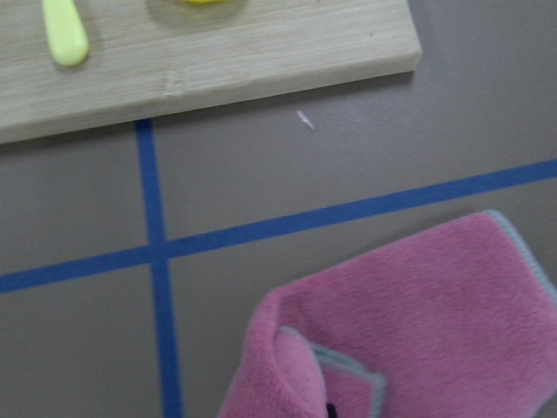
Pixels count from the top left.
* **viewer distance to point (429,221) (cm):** 22
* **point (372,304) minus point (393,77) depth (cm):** -5
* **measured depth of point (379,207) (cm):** 22
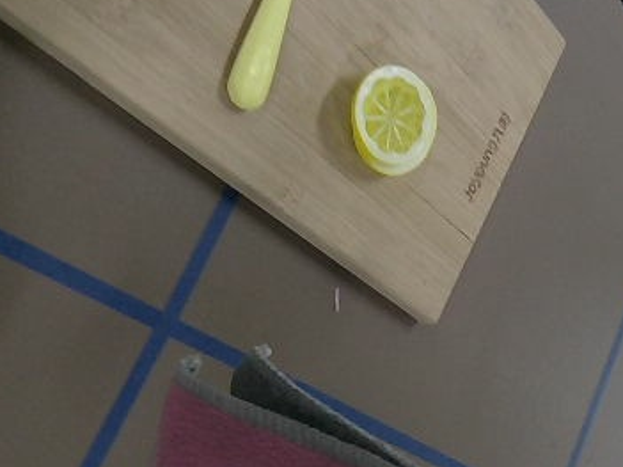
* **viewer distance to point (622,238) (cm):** 68
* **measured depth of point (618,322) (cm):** 69
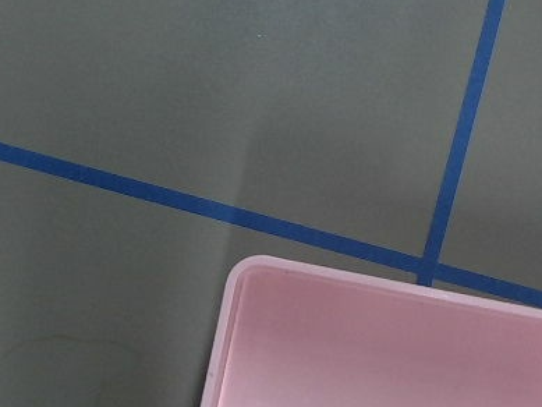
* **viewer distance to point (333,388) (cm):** 38
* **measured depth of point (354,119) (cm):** 39
